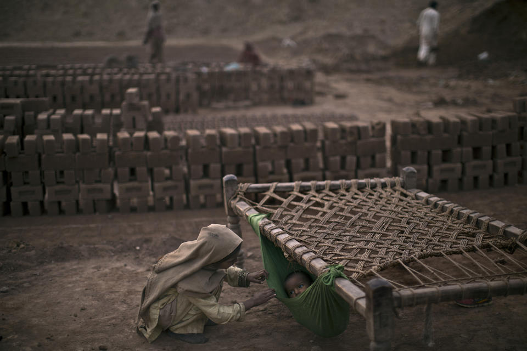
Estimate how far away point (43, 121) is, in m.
6.29
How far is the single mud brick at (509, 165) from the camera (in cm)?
660.2
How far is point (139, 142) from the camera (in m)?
5.90
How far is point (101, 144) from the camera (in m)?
5.86
